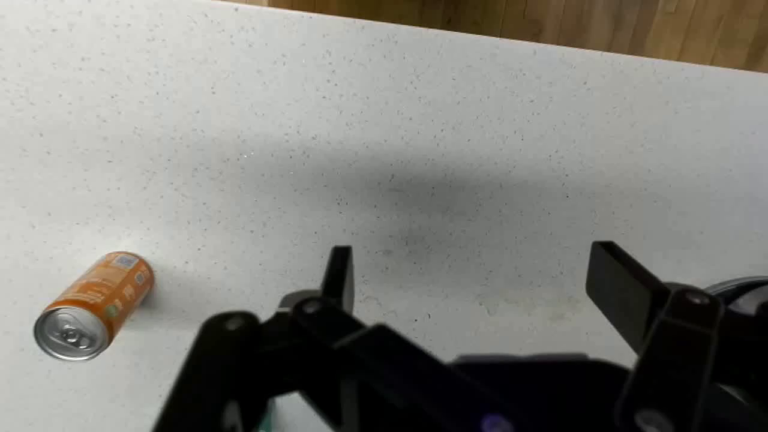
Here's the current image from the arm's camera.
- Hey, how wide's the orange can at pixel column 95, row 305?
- 6 cm
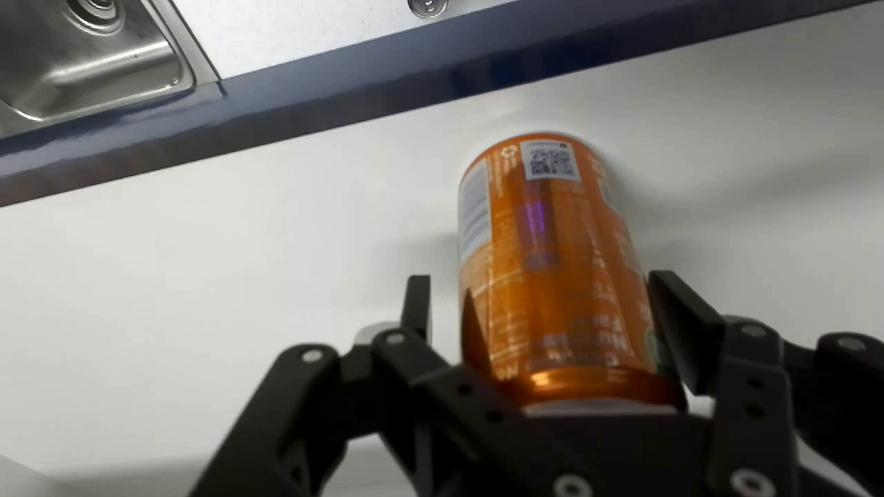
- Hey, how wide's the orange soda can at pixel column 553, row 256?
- 5 cm
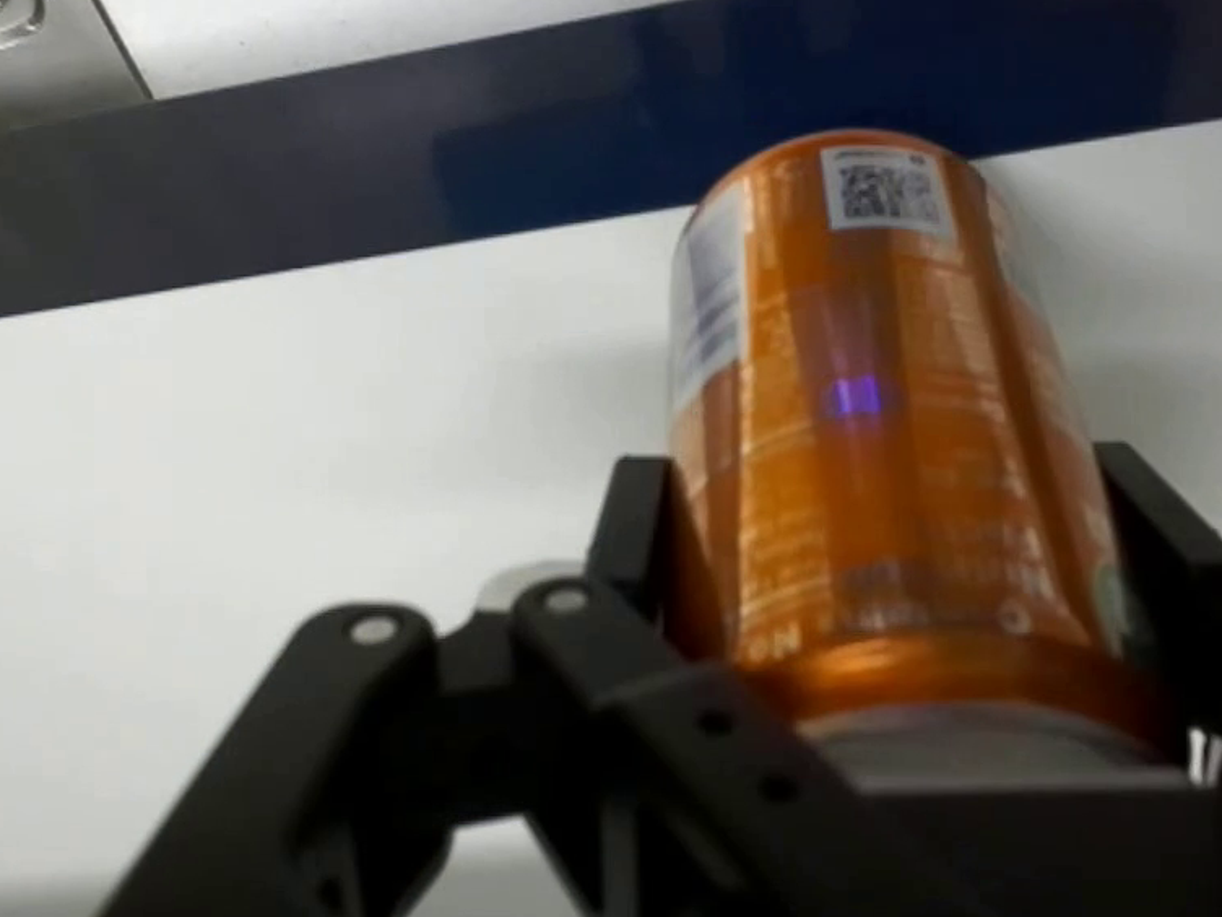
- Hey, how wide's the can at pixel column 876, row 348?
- 5 cm
